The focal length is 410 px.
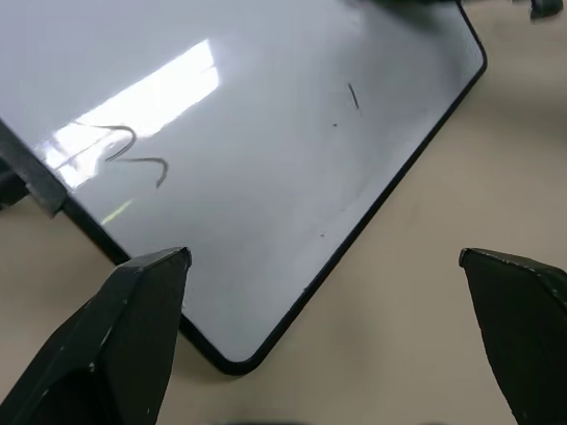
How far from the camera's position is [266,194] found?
17.5cm

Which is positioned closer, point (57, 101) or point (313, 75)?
point (57, 101)

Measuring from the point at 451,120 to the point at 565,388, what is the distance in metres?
0.229

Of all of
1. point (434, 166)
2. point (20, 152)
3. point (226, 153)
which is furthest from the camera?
point (434, 166)

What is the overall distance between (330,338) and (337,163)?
0.083 metres

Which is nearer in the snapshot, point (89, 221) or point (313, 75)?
point (89, 221)

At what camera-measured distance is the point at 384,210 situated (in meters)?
0.218

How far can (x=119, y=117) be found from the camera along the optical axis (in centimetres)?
14.5

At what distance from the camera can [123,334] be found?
6.4cm

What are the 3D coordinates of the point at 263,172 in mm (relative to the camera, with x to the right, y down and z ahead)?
(-9, -17, 176)

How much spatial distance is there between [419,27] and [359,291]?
0.174m

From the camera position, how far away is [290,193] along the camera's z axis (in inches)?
7.20

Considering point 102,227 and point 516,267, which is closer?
point 516,267

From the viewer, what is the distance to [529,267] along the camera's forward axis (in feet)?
0.251

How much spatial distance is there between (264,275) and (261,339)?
0.99 inches

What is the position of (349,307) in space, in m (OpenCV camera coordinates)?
(0.030, 0.043, 0.183)

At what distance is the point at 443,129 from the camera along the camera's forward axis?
259 millimetres

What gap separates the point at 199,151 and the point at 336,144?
0.073 meters

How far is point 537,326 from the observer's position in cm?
7.1

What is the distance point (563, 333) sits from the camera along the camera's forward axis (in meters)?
0.065

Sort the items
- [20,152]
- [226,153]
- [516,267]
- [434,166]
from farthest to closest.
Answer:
[434,166] → [226,153] → [20,152] → [516,267]

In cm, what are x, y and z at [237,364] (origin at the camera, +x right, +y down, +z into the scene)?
(-1.8, 5.8, 15.5)
